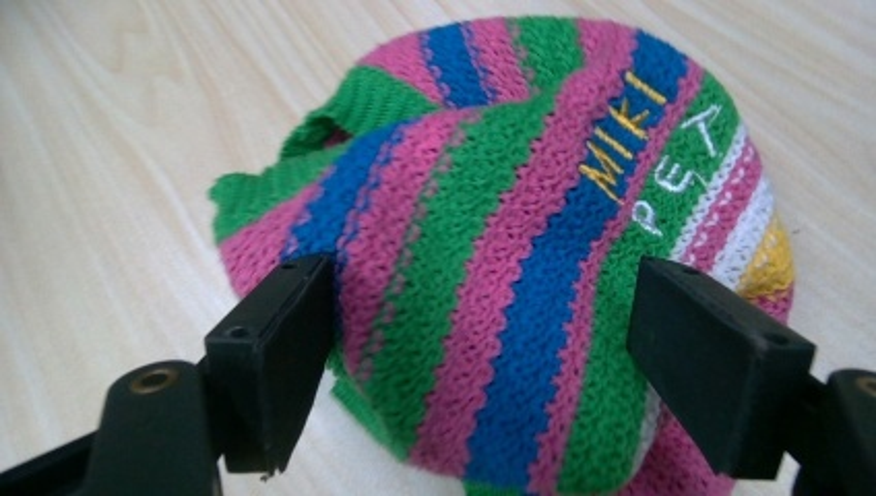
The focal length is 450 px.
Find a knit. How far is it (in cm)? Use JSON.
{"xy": [523, 151], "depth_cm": 11.0}
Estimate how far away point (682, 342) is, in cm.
7.4
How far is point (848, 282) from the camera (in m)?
0.13
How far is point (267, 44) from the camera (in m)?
0.20
